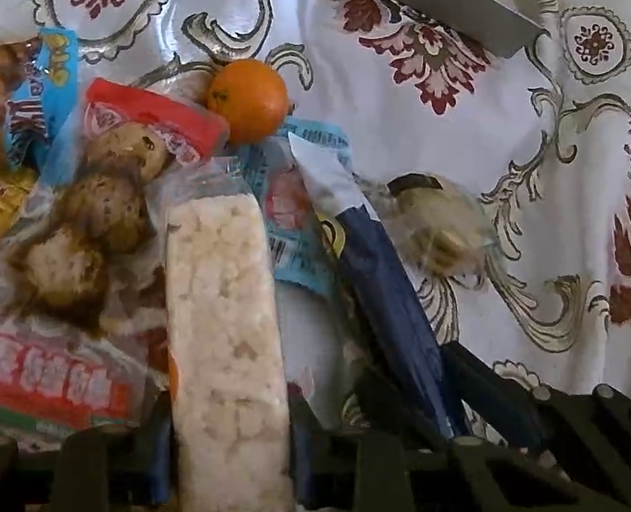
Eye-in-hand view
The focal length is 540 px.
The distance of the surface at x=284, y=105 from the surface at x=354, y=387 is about 123 millimetres.
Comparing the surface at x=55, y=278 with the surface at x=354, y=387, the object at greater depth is the surface at x=354, y=387.
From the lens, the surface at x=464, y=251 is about 246 millimetres away.
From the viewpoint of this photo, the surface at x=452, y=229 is 245 millimetres away.
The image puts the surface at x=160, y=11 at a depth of 212 millimetres.
